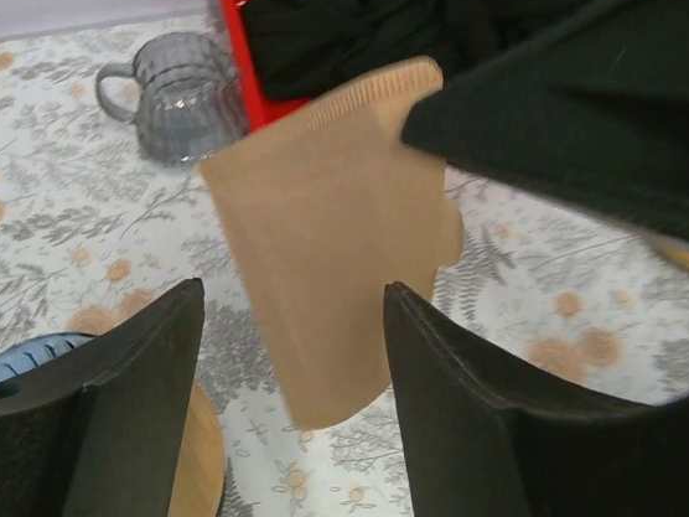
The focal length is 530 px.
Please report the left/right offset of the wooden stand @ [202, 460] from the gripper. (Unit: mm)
That's 44mm left.
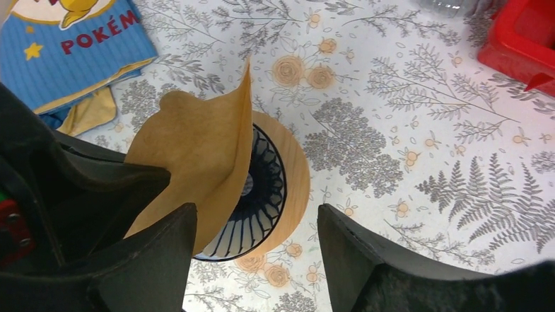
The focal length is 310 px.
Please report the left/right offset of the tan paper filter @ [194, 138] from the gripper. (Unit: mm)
That's 35mm left.
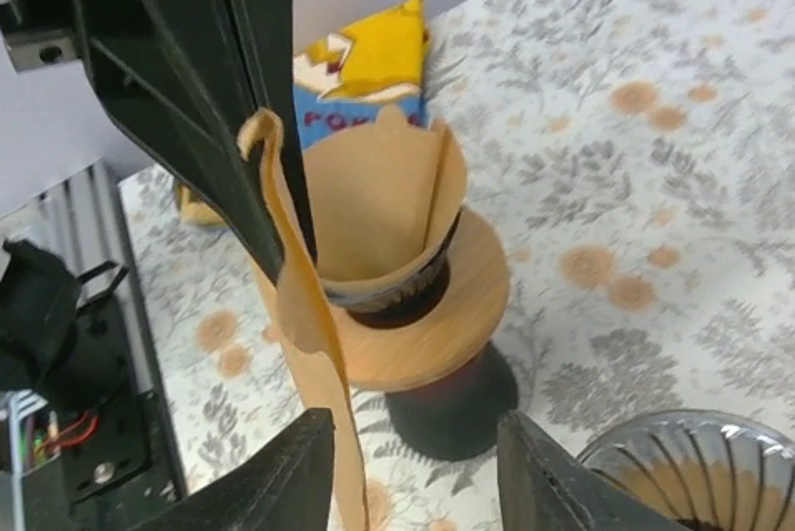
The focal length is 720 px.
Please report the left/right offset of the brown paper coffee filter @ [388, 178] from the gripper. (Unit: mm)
That's 14mm left.
